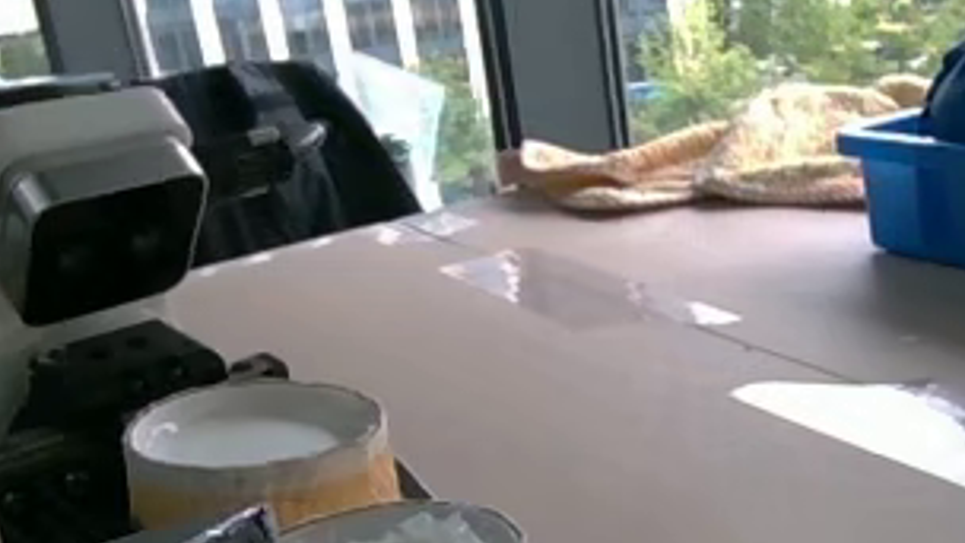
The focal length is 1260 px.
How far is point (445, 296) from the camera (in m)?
0.65
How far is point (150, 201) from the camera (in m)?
0.29
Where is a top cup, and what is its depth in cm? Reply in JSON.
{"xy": [299, 449], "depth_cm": 25.9}
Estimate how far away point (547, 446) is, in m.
0.45
